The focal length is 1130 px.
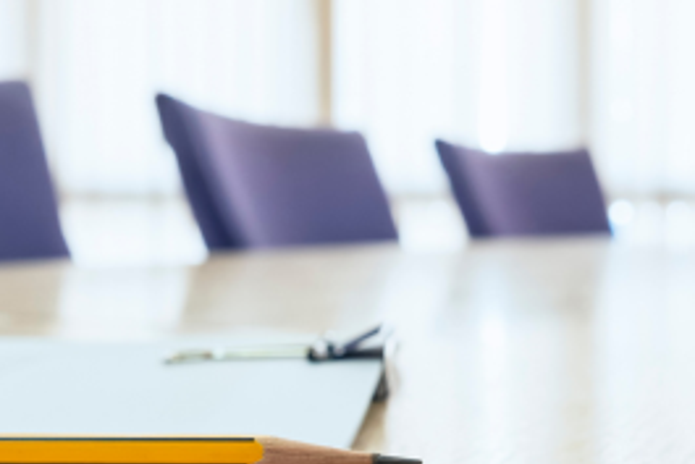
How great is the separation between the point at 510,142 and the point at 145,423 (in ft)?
11.0

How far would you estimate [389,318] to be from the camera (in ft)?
1.75

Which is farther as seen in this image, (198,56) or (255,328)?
(198,56)

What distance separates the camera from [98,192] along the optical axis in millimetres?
3599

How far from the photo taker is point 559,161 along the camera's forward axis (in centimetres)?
219

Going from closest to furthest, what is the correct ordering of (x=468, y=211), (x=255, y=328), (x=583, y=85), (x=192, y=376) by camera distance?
(x=192, y=376)
(x=255, y=328)
(x=468, y=211)
(x=583, y=85)

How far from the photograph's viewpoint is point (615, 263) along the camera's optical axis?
0.99 m

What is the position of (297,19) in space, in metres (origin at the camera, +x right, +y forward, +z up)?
(-0.16, 3.59, 0.67)

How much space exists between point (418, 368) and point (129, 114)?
10.9ft

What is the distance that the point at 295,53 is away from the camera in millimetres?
3587

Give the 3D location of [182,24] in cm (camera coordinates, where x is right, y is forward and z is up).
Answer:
(-52, 357, 65)

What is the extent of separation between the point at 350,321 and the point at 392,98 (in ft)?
10.0

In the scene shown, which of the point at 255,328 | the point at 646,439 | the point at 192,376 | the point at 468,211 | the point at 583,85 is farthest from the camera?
the point at 583,85

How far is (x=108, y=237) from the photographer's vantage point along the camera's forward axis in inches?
144

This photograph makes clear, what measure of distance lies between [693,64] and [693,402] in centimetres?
338

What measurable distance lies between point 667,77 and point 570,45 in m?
0.32

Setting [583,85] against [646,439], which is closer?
[646,439]

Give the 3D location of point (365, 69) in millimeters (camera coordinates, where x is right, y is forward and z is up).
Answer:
(59, 3564, 514)

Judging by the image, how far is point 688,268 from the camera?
0.95 meters

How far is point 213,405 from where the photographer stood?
263mm

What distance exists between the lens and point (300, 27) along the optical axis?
141 inches

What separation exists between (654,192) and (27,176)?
2.76 metres

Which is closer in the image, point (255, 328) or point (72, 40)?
point (255, 328)
